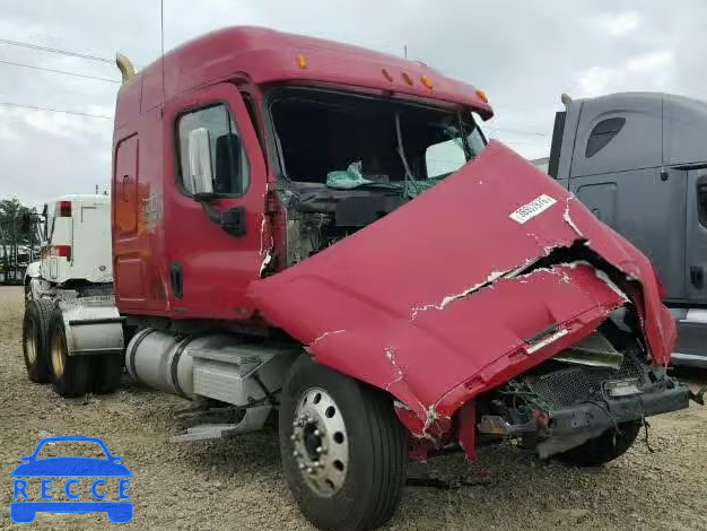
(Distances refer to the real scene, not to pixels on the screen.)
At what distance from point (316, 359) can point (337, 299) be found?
310mm

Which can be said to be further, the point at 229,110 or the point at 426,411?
the point at 229,110

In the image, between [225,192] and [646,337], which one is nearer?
[646,337]

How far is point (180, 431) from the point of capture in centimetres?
611

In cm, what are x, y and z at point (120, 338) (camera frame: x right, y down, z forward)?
(-224, 70, 707)

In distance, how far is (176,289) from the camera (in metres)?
5.22

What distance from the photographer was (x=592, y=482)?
4.64 meters

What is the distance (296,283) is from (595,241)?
4.97 feet

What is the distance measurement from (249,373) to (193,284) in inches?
33.9

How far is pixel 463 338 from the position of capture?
10.6 ft

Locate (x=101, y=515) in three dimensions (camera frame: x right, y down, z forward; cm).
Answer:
(-141, 140, 411)

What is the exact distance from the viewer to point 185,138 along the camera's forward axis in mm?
5170

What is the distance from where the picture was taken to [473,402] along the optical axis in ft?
10.9

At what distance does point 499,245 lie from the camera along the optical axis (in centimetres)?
355

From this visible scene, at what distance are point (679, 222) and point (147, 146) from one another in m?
5.51

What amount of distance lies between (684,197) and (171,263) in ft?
17.9

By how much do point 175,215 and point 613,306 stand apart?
3055 millimetres

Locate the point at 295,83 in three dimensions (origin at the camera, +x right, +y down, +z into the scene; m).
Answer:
(-0.35, -1.11, 4.47)

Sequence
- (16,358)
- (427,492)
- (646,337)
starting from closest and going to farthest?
(646,337)
(427,492)
(16,358)

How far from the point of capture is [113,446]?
5.61 metres

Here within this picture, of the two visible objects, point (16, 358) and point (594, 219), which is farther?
point (16, 358)

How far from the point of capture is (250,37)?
4567 millimetres

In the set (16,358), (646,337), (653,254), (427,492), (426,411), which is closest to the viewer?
(426,411)
